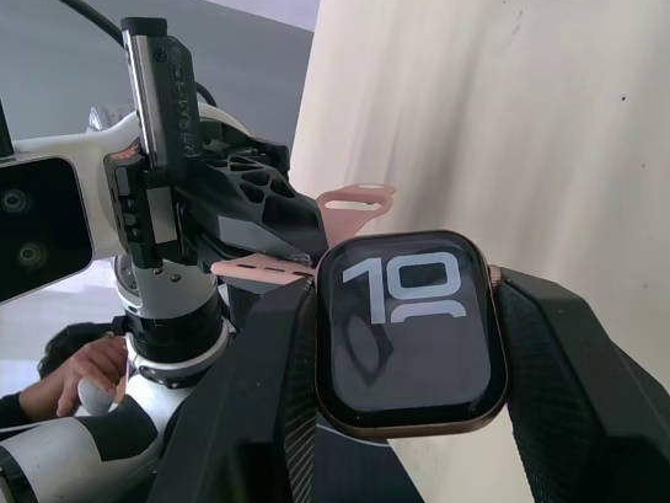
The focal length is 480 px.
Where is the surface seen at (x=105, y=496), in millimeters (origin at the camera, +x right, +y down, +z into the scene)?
(-148, 158, 320)

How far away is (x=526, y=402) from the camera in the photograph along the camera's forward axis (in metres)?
0.08

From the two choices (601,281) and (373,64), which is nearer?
(601,281)

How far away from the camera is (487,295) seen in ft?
0.30

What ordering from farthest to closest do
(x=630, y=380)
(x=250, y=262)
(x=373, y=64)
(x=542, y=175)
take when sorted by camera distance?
(x=373, y=64), (x=542, y=175), (x=250, y=262), (x=630, y=380)

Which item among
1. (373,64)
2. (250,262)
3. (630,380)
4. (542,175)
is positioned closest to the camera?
(630,380)

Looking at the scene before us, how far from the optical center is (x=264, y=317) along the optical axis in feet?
0.28

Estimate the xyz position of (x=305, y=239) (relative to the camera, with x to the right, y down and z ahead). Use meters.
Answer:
(-0.008, -0.003, 0.129)

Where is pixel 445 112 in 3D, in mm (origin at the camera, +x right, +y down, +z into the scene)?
(65, -81, 279)

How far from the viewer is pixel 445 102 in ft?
0.92

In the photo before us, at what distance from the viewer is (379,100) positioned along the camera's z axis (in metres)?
0.39

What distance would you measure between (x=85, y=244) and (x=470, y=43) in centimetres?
21.7

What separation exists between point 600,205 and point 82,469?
1.094ft

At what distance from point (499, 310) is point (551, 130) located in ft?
0.42

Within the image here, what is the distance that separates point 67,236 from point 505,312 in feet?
0.46

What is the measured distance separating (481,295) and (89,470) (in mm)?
320

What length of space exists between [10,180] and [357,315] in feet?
0.39

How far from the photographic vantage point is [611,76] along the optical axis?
164mm

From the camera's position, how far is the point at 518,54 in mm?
219

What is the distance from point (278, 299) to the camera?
3.59 inches

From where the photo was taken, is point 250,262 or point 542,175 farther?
point 542,175

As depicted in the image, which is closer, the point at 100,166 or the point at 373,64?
the point at 100,166

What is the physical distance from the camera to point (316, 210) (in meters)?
0.14
